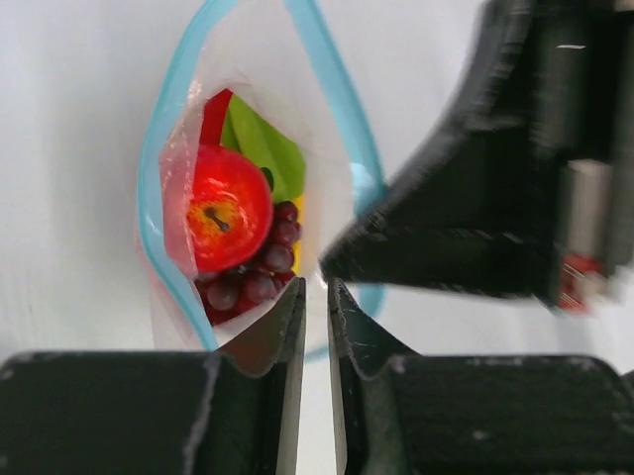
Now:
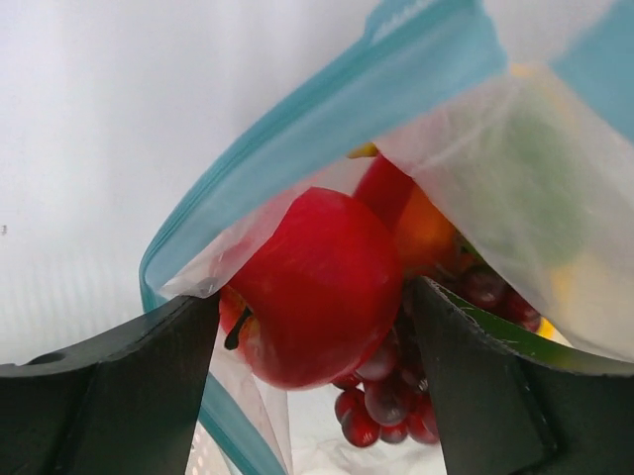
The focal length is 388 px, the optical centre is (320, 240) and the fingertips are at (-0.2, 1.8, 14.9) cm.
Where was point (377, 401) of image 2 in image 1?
[216, 293]
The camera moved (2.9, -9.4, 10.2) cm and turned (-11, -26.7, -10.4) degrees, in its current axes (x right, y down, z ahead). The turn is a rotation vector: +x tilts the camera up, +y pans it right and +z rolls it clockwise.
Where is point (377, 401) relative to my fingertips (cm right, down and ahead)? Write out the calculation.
Match in image 1: (216, 293)
Lens distortion: small
With the camera's turn undone = (216, 293) rotated by (11, 26.7, 10.4) degrees = (399, 214)
Parallax in y = 214 - 401 = -187 px
Pixels from centre = 214 - 240 = -26 px
Depth = (focal length * move down - pixels from centre * move ahead) / parallax = (388 * (-9.4) - (-26) * 10.2) / (-187) = (-3647.2 - (-265.2)) / (-187) = -3382 / (-187) = 18.1 cm
Right of the camera = (x - centre x) * depth / focal length = (377 - 320) * 18.1 / 388 = 2.7 cm
Down from the camera = (y - centre y) * depth / focal length = (401 - 240) * 18.1 / 388 = 7.5 cm
From the fingertips = (right, down, depth) - fingertips = (2.7, 7.5, 18.1) - (-0.2, 1.8, 14.9) = (2.9, 5.7, 3.2) cm
Would closing now pinch that exact spot? no
